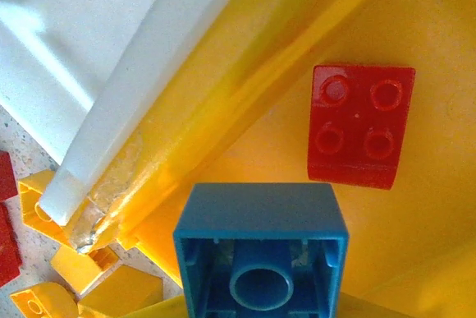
Determine the physical width of the red brick. I need it in centimeters. -> ~3.1 cm
What's the camera depth reading for the yellow bin? I need it in centimeters. -> ~12.5 cm
Measure how far the yellow bin at column 453, row 192 and the red brick at column 359, row 125 are from each other. I need it in centimeters. -> ~5.1 cm
